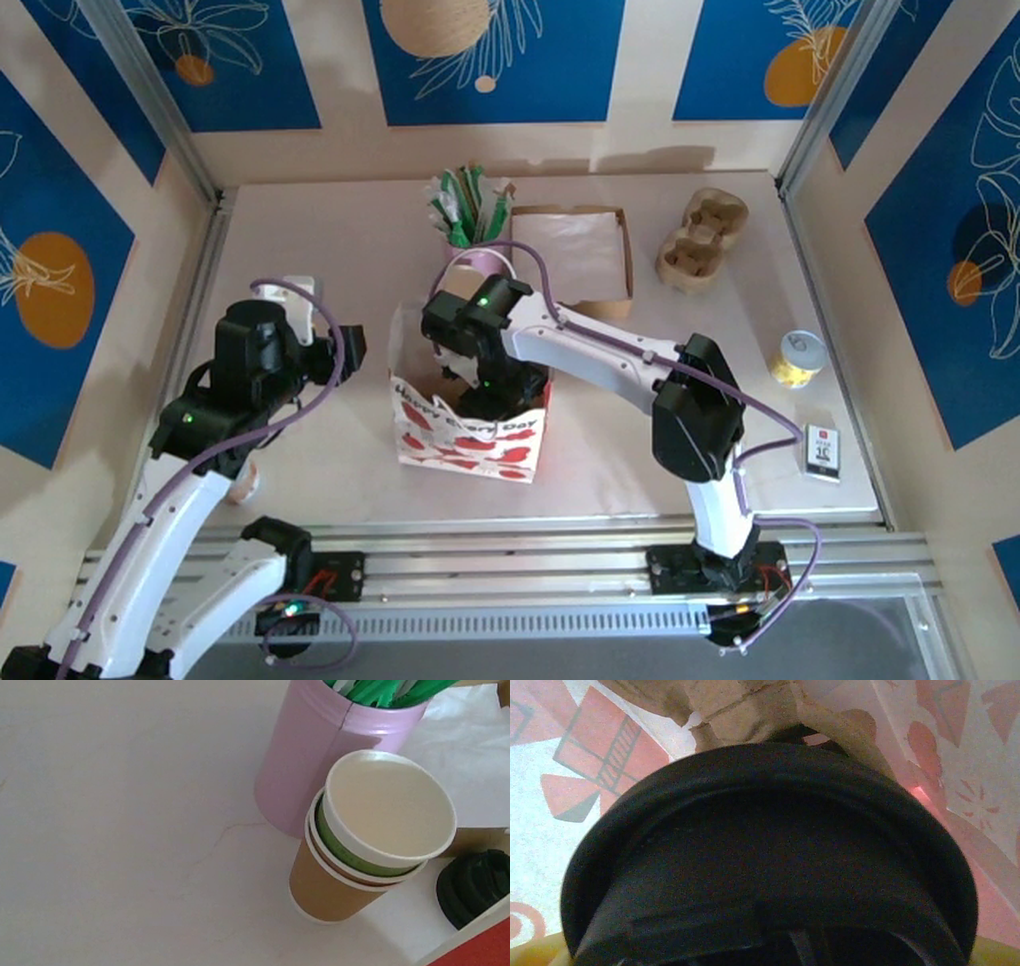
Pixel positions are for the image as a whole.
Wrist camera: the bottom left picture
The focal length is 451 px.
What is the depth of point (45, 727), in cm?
45.0
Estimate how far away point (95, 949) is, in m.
0.346
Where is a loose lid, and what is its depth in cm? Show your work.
Position in the image: (482, 888)
Endpoints: (440, 906), (509, 856)
Apparent span = √((509 - 440)² + (906 - 856)²) = 85 px
True span ≈ 8.0 cm
Distance = focal length × true span / apparent span = 451 × 8.0 / 85 = 42.4 cm
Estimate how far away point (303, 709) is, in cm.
32.7
